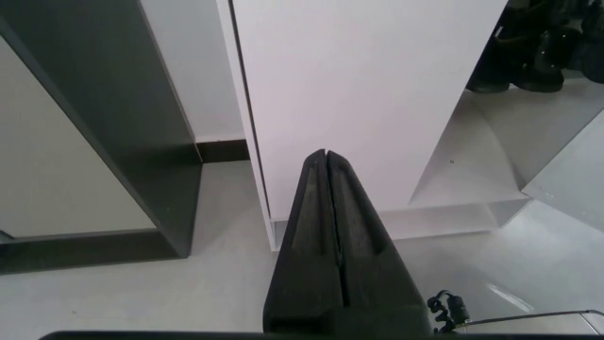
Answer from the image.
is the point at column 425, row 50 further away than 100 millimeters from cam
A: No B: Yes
B: Yes
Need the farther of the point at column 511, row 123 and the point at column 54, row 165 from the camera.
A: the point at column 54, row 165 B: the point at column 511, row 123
B: the point at column 511, row 123
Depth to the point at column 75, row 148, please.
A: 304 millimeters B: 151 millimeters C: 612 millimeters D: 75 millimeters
A: 304 millimeters
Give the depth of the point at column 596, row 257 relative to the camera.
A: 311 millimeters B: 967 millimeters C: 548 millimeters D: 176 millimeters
C: 548 millimeters
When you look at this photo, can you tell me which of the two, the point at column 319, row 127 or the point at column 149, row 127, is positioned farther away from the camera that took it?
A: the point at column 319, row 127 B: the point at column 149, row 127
B: the point at column 149, row 127
